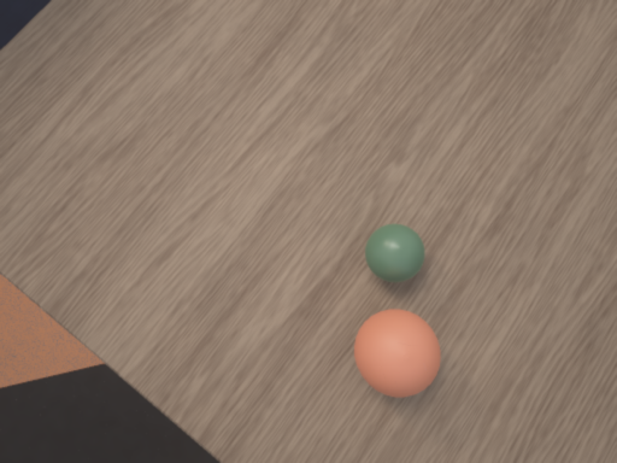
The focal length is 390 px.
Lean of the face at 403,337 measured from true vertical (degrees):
66 degrees
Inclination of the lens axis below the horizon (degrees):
78 degrees
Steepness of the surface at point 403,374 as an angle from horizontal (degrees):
24 degrees
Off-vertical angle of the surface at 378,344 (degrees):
53 degrees
